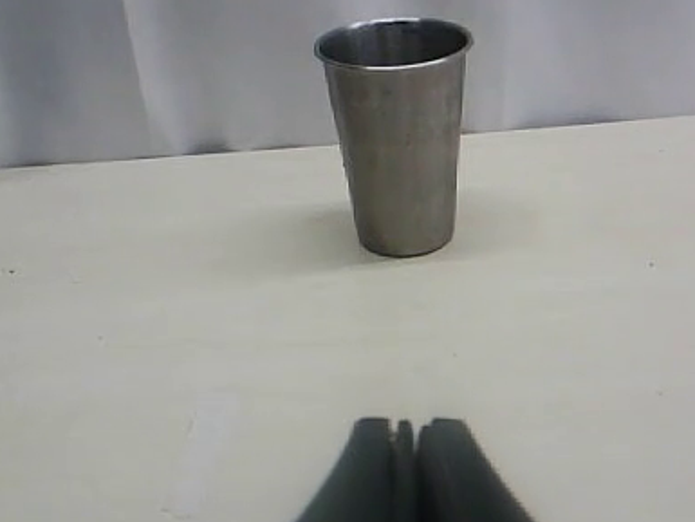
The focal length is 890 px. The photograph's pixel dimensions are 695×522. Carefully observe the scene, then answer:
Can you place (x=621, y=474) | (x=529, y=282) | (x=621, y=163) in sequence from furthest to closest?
(x=621, y=163) → (x=529, y=282) → (x=621, y=474)

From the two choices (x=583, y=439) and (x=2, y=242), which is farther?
(x=2, y=242)

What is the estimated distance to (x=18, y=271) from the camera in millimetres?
553

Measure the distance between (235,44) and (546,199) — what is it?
0.25m

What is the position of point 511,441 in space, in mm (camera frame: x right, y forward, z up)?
(71, 380, -79)

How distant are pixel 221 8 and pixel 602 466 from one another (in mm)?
420

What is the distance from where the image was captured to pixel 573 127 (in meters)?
0.67

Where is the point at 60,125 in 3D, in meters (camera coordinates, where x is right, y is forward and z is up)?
(-0.207, 0.675, 0.098)

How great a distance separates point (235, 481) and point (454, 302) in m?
0.16

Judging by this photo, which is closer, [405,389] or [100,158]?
[405,389]

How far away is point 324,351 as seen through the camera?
452 millimetres

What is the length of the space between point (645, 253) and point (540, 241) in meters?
0.06

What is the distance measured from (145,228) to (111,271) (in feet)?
0.18

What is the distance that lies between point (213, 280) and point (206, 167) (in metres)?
0.17

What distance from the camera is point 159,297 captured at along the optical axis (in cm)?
51.3

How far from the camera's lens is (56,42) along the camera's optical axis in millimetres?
643

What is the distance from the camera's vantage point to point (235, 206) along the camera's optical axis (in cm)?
60.5

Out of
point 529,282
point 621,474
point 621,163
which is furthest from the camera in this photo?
point 621,163

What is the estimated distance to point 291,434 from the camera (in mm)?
399

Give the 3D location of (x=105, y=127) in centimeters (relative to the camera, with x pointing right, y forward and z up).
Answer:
(-17.6, 67.5, 9.7)

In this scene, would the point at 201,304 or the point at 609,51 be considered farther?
the point at 609,51

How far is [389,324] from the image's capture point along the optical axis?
1.533 ft

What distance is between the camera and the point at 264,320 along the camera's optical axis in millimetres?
482
